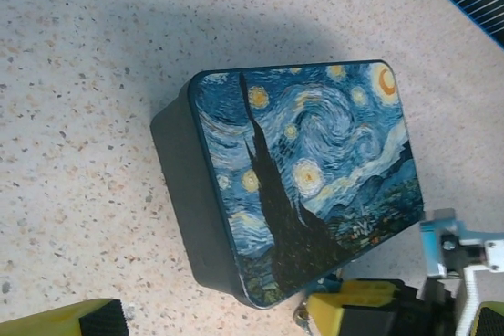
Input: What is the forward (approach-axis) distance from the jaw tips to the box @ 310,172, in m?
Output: roughly 0.129 m
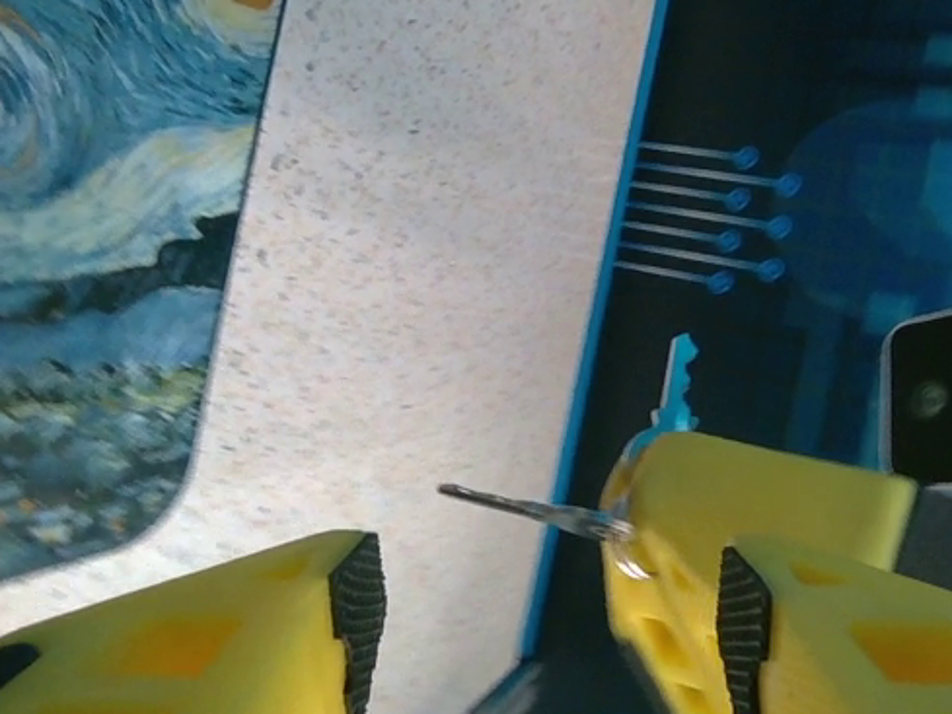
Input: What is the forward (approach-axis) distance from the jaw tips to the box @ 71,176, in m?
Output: roughly 0.040 m
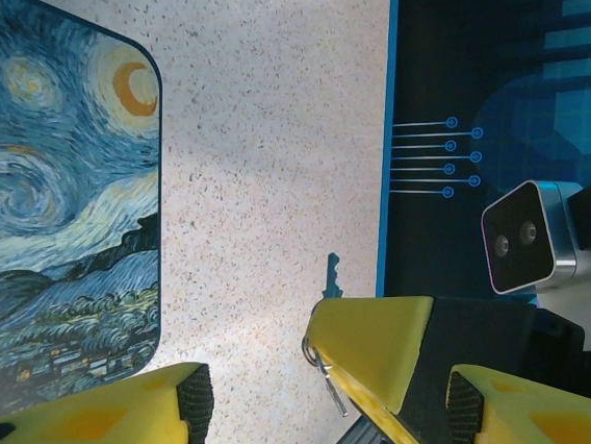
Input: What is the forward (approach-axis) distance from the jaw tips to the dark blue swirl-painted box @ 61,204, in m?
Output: roughly 0.052 m
